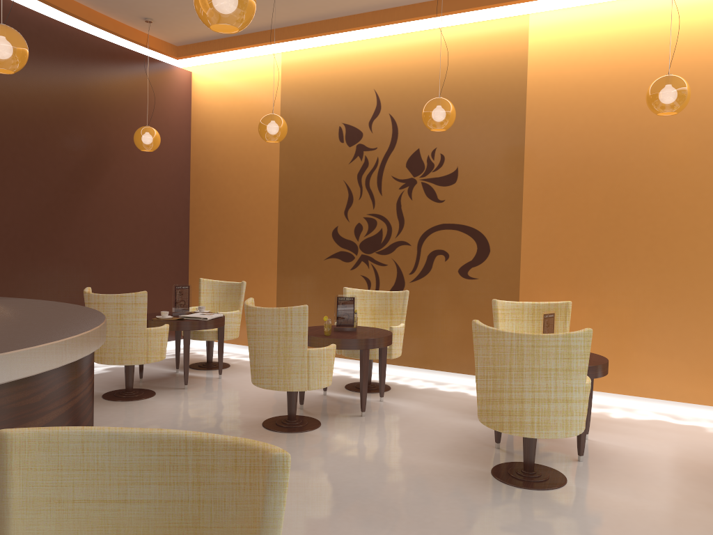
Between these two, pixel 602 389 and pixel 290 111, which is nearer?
pixel 602 389

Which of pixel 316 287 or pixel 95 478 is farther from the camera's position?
pixel 316 287

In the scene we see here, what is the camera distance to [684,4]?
5630mm

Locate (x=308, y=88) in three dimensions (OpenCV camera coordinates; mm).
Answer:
(-597, -2204, 7618)

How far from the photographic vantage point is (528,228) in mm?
6352

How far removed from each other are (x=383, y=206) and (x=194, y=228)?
2.93 m

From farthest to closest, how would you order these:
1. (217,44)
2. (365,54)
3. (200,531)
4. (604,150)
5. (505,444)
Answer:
(217,44), (365,54), (604,150), (505,444), (200,531)

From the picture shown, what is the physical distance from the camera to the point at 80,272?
7.05 meters

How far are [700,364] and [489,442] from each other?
2358 mm

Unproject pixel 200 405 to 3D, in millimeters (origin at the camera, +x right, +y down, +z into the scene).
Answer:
(-1401, 1238, 5533)

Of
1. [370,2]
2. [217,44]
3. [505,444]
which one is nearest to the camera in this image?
[505,444]

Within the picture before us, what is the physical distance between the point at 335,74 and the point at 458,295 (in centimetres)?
303

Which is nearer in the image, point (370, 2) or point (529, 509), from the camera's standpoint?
point (529, 509)

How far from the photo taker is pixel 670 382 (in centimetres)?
575

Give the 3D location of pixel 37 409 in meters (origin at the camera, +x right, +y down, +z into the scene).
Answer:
(-1.16, 0.52, 2.24)

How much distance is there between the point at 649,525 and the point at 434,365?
11.9 feet

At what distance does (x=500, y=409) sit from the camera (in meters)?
3.78

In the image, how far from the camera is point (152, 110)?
7.94m

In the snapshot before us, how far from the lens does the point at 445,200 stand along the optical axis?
22.2ft

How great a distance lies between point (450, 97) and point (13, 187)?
4.62 m

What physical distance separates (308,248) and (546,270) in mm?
2898

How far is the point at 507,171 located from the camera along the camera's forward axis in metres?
6.44

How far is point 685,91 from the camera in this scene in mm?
4413
